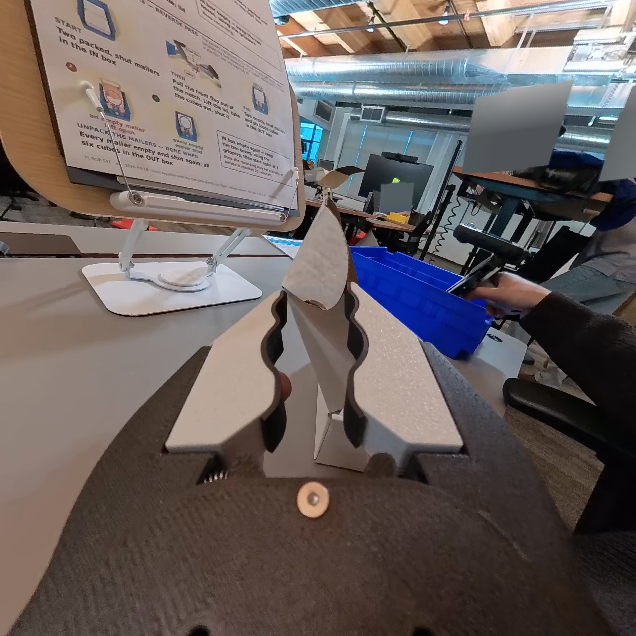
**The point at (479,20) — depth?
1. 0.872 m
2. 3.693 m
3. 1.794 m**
2. 3.693 m

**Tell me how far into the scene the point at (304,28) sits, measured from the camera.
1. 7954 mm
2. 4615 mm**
2. 4615 mm

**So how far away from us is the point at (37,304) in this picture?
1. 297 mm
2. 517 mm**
1. 297 mm

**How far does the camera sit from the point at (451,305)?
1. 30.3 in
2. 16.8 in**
2. 16.8 in

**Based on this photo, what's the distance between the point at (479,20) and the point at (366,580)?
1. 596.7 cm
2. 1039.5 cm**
1. 596.7 cm

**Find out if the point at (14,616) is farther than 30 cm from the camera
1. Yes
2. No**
2. No

